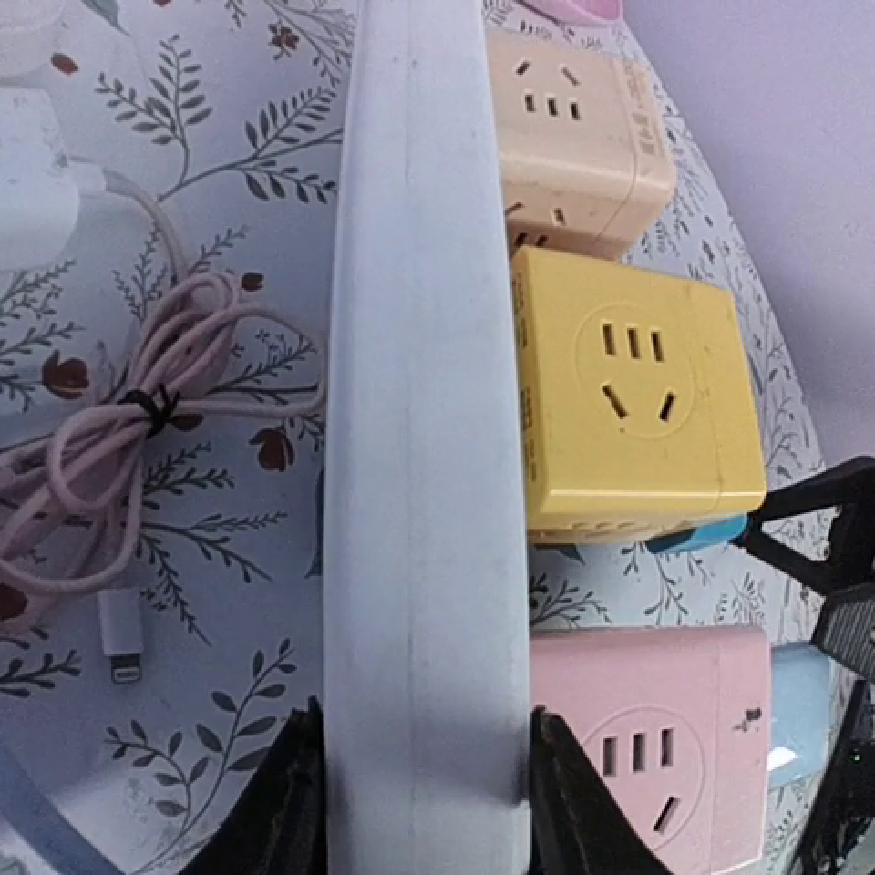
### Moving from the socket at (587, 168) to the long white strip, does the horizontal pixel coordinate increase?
no

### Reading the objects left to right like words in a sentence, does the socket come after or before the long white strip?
after

